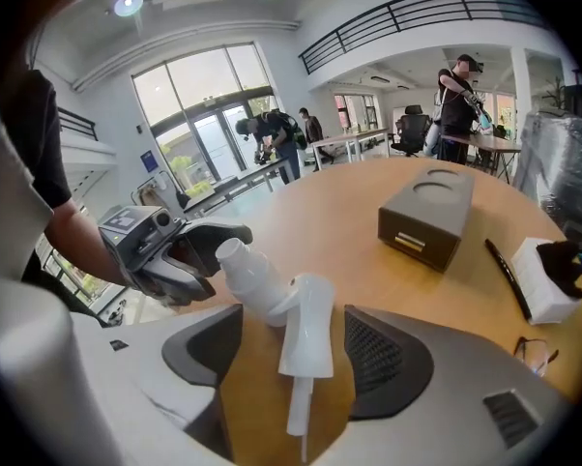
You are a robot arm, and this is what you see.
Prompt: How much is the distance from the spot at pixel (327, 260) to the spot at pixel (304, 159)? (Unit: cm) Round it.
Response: 620

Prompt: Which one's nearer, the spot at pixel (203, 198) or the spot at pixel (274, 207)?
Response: spot at pixel (274, 207)

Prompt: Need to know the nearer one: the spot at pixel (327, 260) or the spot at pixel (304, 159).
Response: spot at pixel (327, 260)

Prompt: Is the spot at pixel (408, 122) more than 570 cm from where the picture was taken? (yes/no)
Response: no

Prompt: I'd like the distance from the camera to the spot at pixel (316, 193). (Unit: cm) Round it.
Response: 63

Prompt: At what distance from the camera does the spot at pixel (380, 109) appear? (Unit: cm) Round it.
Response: 623

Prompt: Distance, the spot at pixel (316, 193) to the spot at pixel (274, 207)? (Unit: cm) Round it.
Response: 20

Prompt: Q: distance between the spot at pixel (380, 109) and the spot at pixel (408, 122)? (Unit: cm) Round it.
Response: 668

